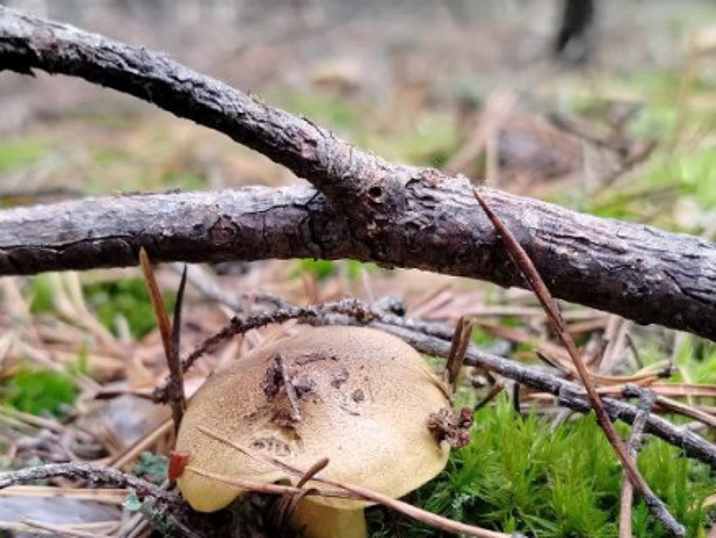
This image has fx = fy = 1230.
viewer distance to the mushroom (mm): 209
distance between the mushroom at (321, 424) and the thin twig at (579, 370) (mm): 46
